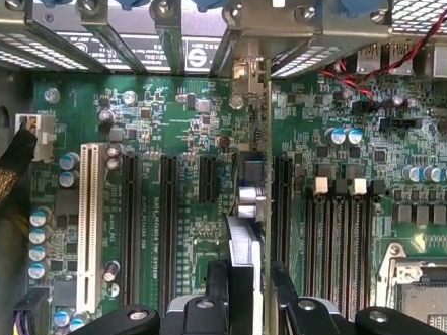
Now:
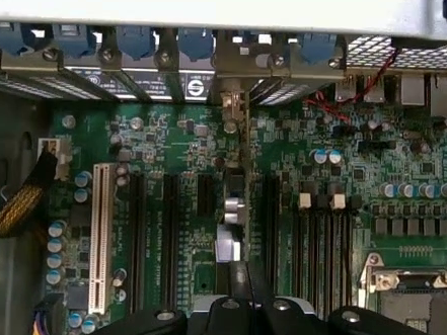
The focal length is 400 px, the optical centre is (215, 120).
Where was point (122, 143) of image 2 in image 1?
[113, 120]
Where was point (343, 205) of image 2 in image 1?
[364, 191]
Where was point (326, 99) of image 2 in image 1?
[348, 70]
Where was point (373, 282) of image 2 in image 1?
[394, 275]
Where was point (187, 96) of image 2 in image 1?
[187, 67]
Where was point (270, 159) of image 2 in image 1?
[281, 138]
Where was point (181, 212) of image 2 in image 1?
[181, 197]
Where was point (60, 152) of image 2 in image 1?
[41, 130]
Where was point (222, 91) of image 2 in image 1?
[236, 58]
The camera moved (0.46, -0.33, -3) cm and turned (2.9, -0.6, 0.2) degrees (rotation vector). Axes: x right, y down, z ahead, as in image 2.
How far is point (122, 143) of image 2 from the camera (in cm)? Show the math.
In image 1: (113, 120)
Lens distortion: small
Without the rotation = (113, 120) rotated by (-2.9, 0.6, -0.2) degrees = (117, 141)
Parallax in x = 117 - 122 = -5 px, too small to triangulate
Depth ≈ 24.7 cm
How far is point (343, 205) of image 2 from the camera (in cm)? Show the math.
In image 1: (364, 191)
Lens distortion: small
Without the rotation = (364, 191) rotated by (-2.9, 0.6, -0.2) degrees = (371, 212)
Parallax in x = 371 - 343 = 28 px
Pixels from centre = 371 - 215 = 156 px
Depth = (focal length * move right - pixels from centre * move ahead) / parallax = (400 * 0.46 - 156 * (-3)) / 28 = (184 - (-468)) / 28 = 652 / 28 = 23.3 cm
